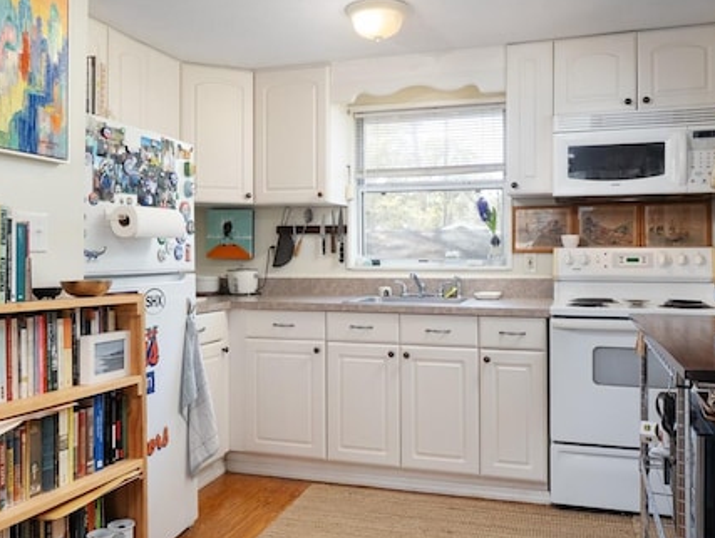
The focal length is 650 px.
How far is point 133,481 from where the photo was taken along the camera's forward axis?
1968mm

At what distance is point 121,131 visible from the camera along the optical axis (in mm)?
2266

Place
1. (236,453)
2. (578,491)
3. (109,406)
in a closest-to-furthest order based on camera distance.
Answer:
(109,406) < (578,491) < (236,453)

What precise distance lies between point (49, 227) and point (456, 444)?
6.80 ft

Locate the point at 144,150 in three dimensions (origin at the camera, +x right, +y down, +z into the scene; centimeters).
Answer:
(-79, -44, 238)

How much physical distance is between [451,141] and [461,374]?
1.46m

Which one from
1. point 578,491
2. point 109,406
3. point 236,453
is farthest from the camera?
point 236,453

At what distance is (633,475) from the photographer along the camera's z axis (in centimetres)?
287

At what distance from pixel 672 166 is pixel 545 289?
2.93ft

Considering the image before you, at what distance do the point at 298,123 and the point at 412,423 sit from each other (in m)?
1.76

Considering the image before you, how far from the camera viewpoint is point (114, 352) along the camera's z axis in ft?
6.25

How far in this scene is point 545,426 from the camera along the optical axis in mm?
3010

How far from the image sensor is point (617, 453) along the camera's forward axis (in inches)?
114

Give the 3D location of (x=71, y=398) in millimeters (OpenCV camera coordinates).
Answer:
(-754, 339, 1683)

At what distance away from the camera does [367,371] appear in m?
3.24

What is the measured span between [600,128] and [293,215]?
5.97ft

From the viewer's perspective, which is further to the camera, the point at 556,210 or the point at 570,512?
the point at 556,210

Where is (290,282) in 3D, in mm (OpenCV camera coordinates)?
(-418, 83, 4002)

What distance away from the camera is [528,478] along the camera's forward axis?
9.97 feet

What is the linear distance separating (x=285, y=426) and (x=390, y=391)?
1.97ft

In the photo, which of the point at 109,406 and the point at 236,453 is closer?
the point at 109,406

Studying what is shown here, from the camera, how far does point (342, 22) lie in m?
3.03
